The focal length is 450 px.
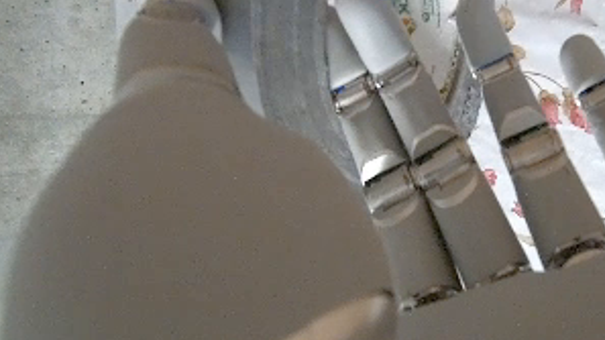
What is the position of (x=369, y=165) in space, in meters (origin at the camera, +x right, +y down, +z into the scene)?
(0.018, -0.001, 0.115)

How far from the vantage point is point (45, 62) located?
95.8 cm

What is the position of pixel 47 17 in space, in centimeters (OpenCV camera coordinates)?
(-43.0, -25.0, 94.3)

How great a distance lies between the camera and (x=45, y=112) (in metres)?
0.976

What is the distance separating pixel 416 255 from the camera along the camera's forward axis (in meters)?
0.100

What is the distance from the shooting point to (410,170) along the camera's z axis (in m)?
0.111

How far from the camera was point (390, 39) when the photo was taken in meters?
0.117

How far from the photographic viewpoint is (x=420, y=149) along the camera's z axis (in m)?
0.109

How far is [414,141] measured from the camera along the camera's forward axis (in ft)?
0.362

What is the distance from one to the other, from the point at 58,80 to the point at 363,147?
3.220ft

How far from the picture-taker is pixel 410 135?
112 millimetres

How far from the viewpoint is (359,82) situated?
12.2 centimetres

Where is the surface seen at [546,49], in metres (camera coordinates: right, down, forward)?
(0.224, -0.103, 0.374)
